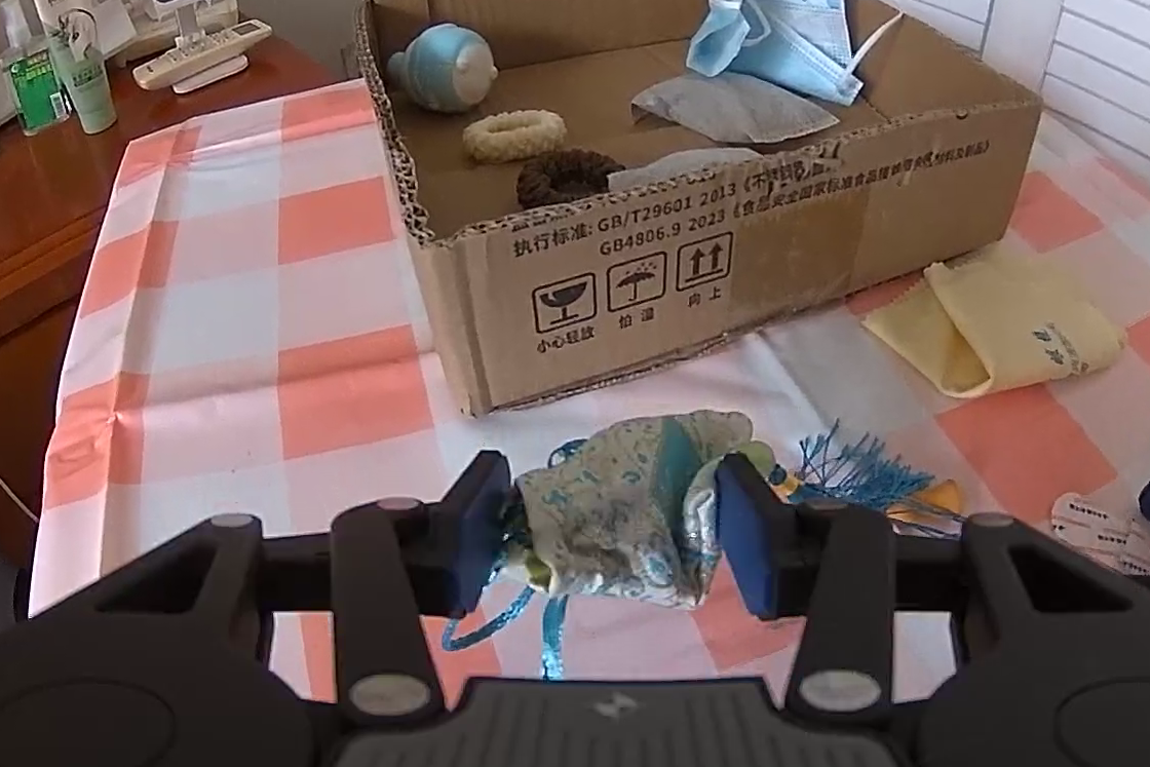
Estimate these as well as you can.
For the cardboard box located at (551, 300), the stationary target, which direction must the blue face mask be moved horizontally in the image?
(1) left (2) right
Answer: 1
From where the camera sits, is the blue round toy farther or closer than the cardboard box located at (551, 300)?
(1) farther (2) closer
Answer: 1
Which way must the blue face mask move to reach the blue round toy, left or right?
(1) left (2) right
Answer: 1
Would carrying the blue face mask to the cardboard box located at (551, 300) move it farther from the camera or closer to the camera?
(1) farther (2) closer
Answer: 2
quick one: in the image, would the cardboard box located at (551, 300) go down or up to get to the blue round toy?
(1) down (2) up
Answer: 2
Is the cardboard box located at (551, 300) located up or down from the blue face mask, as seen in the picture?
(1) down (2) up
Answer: 1
